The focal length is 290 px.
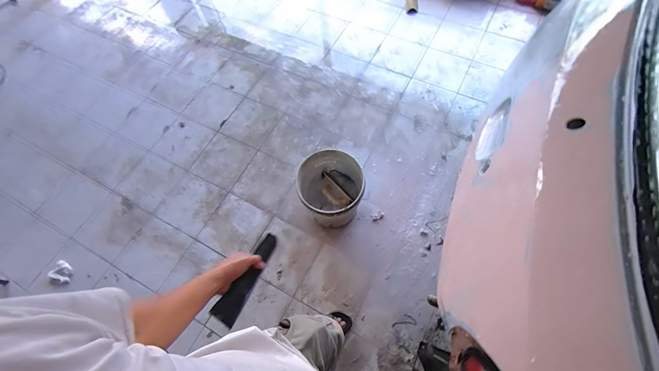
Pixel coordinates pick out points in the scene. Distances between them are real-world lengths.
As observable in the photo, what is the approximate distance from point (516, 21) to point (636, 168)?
7.073 ft

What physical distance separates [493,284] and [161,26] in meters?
2.727

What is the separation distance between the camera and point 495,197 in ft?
1.841

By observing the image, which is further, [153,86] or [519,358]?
[153,86]

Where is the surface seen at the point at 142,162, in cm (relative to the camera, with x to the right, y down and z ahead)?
(-108.5, -13.3, 169.5)

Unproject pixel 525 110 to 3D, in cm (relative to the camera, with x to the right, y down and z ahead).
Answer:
(40.1, -15.4, 59.9)

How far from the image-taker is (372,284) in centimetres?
139.0

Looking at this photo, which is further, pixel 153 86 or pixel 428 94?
pixel 153 86

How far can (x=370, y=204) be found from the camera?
1.549 metres

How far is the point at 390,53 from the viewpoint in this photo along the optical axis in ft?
6.404

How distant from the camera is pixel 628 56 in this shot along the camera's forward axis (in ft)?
1.627

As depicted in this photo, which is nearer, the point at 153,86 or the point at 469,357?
the point at 469,357

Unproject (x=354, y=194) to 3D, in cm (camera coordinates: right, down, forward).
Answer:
(12.1, 4.4, 141.9)

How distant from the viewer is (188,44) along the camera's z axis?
2.175m

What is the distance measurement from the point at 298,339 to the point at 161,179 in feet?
4.795

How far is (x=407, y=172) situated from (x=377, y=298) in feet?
2.206

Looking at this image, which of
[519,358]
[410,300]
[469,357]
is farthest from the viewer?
[410,300]

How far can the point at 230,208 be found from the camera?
159.2cm

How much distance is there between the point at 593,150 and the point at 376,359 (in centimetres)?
115.5

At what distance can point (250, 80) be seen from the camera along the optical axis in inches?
76.51

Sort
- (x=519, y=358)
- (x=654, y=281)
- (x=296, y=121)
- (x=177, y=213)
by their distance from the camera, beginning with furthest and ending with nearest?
(x=296, y=121)
(x=177, y=213)
(x=519, y=358)
(x=654, y=281)

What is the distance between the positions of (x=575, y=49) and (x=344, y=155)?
2.936ft

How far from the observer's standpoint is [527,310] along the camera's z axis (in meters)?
0.417
